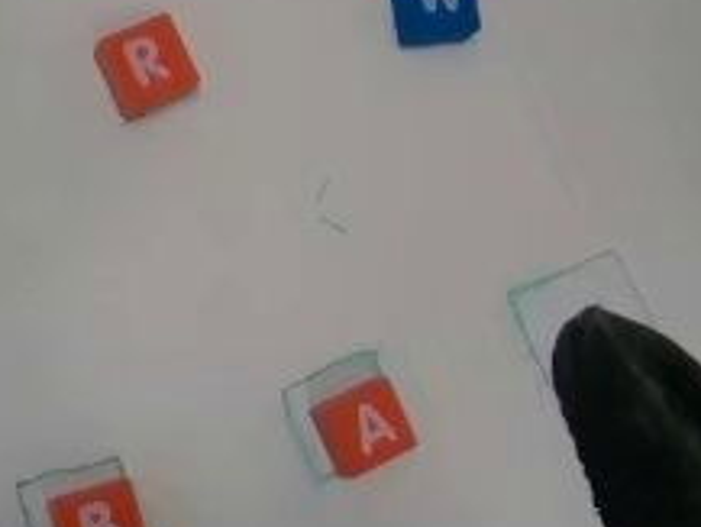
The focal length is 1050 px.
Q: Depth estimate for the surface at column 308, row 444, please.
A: Close to 0.410 m.
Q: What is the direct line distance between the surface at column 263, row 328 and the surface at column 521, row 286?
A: Best guess: 0.116 m.
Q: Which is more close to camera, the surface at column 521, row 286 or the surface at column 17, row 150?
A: It's the surface at column 17, row 150.
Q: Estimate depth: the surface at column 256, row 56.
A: Its depth is about 0.432 m.
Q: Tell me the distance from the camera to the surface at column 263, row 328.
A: 0.411 m.
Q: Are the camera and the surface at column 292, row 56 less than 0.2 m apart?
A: no
